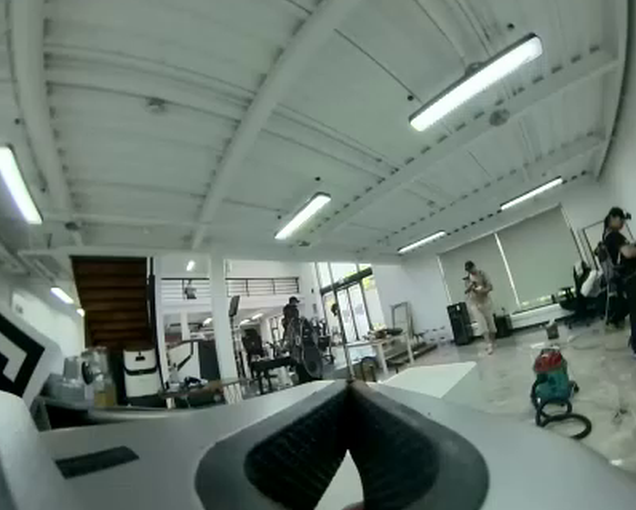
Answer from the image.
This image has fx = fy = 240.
quick q: the surface at 310,114 under 16 feet from the cam? Return a boolean. Answer: True
What depth does the camera see the surface at 325,106 at, in feet? Answer: 6.7 feet.
Camera distance of the surface at 406,111, in feet? Answer: 7.1 feet.
How far is the surface at 536,138 from where the picture was taken, in feet? Answer: 8.3 feet.
Depth to the surface at 443,176, please. Answer in feet. Answer: 11.2 feet.
Could you estimate how far the surface at 226,147 is from the camera, in feet? Answer: 7.6 feet.
